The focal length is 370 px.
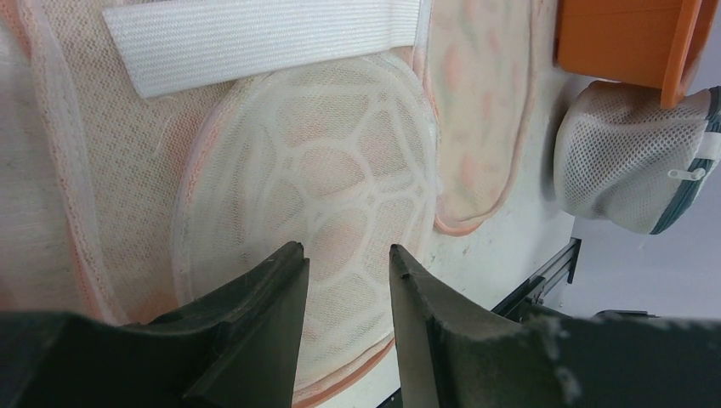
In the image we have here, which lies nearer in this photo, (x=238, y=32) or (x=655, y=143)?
(x=238, y=32)

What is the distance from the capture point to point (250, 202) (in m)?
0.14

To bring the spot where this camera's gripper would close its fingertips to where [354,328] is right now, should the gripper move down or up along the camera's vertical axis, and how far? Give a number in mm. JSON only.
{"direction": "down", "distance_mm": 44}

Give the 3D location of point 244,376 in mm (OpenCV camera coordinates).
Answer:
(-23, 33, 73)

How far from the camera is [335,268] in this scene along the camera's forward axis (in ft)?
0.62

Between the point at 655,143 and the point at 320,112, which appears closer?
the point at 320,112

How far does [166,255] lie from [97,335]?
8.3 centimetres

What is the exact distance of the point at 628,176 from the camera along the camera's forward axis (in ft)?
1.24

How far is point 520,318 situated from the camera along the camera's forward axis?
473 mm

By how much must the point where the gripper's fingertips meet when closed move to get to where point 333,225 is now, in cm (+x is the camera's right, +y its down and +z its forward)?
(-0.7, -0.8, 3.5)

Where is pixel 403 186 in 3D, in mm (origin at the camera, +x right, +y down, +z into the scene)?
(25, -12, 202)

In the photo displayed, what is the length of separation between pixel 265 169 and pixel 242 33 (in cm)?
5.2

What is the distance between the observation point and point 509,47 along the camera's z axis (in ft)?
0.97

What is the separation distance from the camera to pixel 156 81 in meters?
0.10

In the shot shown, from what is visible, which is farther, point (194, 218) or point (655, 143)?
point (655, 143)

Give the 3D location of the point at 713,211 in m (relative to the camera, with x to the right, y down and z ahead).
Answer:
(0.555, 0.004, 0.568)

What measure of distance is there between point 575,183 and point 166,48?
43.0cm

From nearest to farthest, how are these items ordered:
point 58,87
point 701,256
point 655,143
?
point 58,87
point 655,143
point 701,256

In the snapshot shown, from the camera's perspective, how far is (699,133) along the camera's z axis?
12.80 inches

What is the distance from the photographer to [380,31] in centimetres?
14.8

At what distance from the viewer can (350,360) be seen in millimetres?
179

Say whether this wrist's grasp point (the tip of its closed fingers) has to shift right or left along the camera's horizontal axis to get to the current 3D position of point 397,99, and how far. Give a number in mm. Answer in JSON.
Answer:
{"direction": "right", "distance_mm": 24}

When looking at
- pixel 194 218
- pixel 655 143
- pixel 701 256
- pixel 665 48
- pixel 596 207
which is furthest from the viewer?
pixel 701 256

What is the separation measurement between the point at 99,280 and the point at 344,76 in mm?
111

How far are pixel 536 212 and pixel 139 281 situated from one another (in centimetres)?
46.2

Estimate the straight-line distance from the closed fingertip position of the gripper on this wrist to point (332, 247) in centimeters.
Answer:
3.8

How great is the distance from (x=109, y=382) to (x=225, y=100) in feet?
0.30
